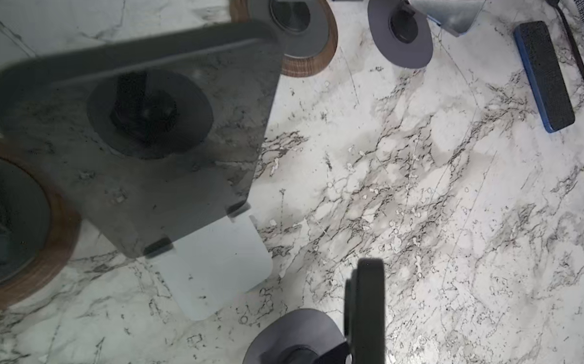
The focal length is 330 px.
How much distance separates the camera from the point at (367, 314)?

The depth is 3.0 inches.

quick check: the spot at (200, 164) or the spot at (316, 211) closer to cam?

the spot at (200, 164)

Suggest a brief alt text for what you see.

Stands on a marble-patterned surface

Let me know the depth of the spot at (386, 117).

I'd say 12.7 inches.

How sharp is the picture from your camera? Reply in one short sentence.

The image is somewhat soft and grainy.

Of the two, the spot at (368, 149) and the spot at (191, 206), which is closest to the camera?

Closer: the spot at (191, 206)

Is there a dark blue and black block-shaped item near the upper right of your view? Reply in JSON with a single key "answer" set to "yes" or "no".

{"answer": "yes"}

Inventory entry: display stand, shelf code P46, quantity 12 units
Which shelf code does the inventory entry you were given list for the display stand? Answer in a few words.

Shelf code P46

